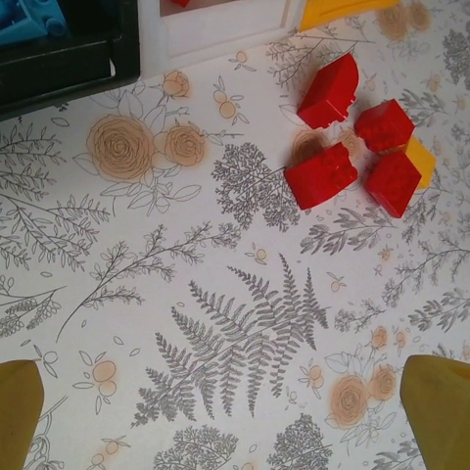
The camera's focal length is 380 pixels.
Measuring sideways from the black bin seen at x=15, y=73, which edge of the frame, right or left, could a ruler reach only in the longest distance?
=> Right
For someone facing the lens head-on, which arm, left or right, could reach the black bin seen at x=15, y=73 without crossing their body?
=> Right
